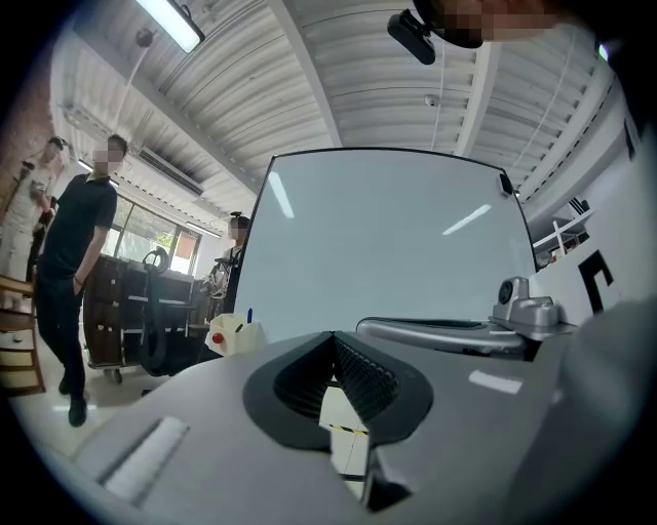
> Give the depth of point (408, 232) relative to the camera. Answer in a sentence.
The distance from the camera to point (408, 232) comes out to 45 cm.
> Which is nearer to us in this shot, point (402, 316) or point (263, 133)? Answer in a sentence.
Of point (402, 316) and point (263, 133), the shallower in depth is point (402, 316).
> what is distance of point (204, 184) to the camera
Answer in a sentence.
Measured from the camera, point (204, 184) is 251 cm away.
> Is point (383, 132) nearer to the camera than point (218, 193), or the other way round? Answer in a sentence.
Between point (383, 132) and point (218, 193), the nearer to the camera turns out to be point (383, 132).
